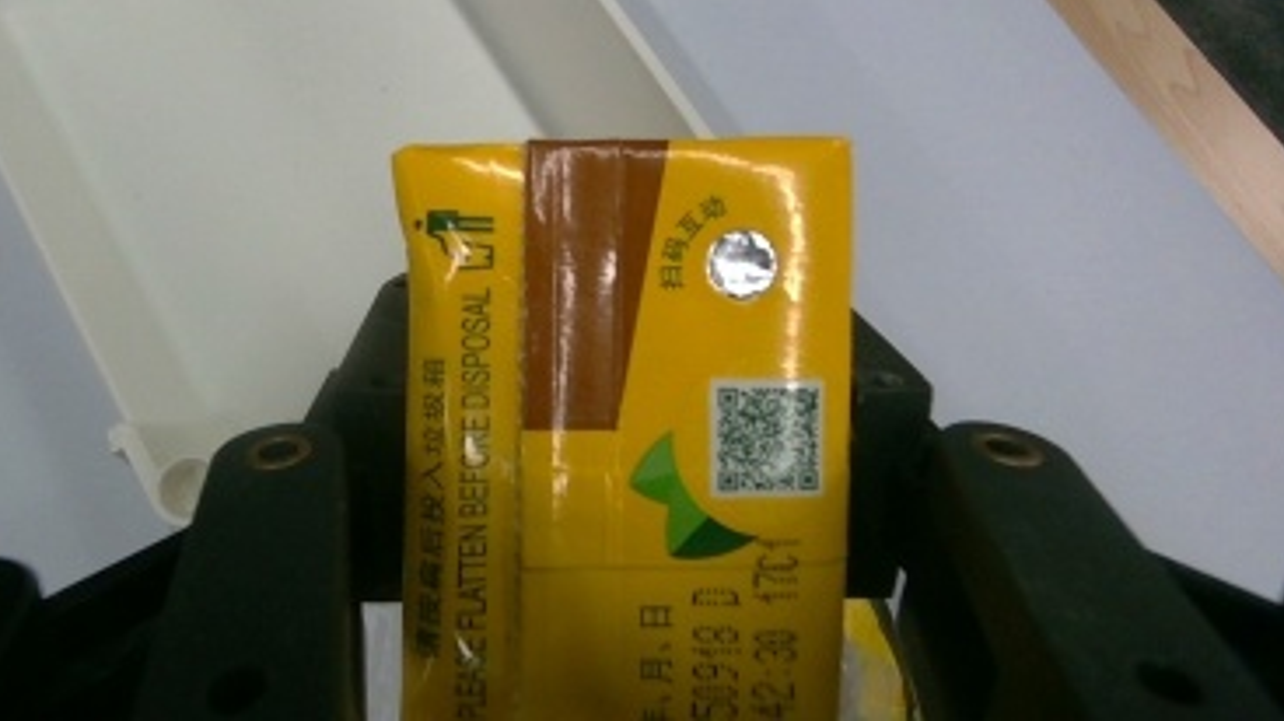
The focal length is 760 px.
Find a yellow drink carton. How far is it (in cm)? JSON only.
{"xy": [628, 407], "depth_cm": 7.3}
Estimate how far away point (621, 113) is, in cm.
27.4
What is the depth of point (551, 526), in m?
0.073
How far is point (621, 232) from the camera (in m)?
0.074
